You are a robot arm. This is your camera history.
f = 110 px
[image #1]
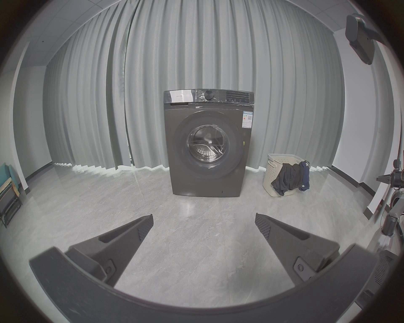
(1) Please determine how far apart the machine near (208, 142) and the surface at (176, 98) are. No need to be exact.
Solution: 366 millimetres.
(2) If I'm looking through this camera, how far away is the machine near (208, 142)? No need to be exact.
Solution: 744 millimetres.
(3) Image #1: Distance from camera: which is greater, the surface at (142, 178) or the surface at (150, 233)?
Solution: The surface at (142, 178).
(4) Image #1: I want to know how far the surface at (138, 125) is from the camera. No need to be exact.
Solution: 1206 millimetres.
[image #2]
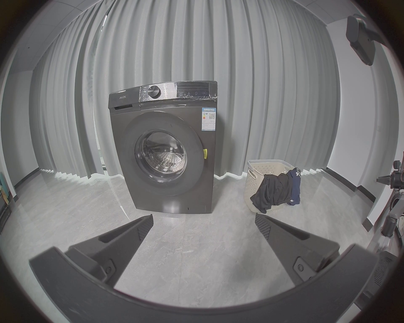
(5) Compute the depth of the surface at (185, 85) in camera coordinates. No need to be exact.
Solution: 439 millimetres.
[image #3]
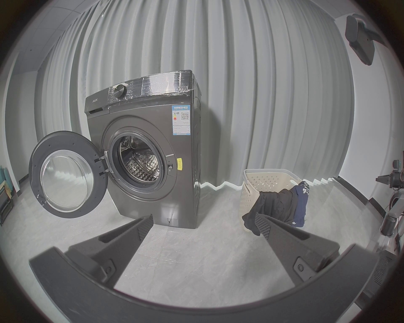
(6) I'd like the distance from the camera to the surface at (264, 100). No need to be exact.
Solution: 785 millimetres.
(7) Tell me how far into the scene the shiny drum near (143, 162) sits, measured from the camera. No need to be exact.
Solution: 783 millimetres.
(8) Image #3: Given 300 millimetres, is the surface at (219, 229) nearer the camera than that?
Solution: No.
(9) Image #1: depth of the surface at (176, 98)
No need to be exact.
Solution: 626 millimetres.
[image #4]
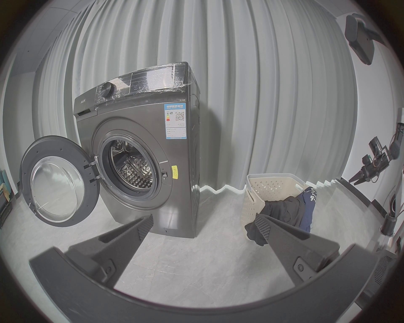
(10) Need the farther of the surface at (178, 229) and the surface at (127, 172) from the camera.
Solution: The surface at (127, 172).
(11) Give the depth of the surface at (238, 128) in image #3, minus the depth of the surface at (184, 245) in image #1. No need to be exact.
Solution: 376 millimetres.
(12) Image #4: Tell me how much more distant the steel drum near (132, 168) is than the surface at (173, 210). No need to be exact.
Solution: 227 millimetres.
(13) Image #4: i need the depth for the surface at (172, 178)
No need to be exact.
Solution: 400 millimetres.
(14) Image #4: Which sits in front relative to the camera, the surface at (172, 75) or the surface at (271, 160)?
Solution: The surface at (172, 75).
